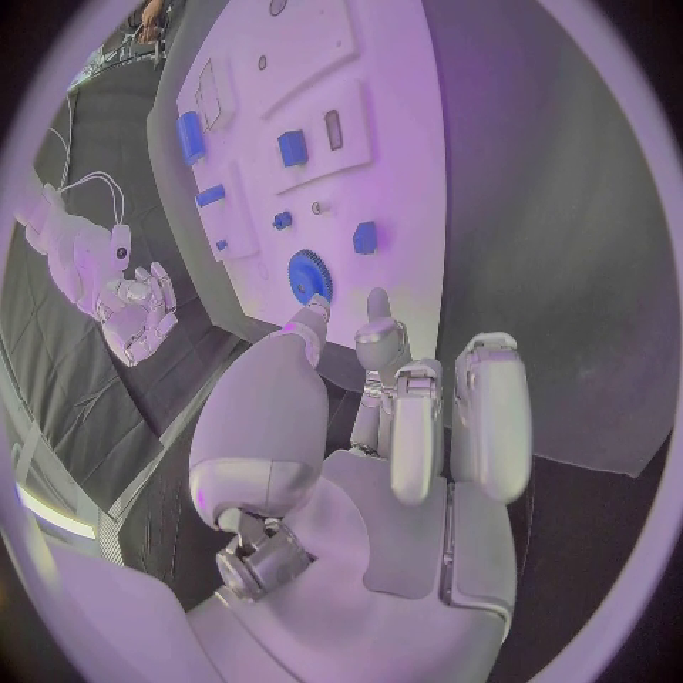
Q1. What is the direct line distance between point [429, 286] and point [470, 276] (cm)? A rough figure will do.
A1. 3cm

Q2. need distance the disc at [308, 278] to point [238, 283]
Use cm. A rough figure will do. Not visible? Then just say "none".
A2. 22cm

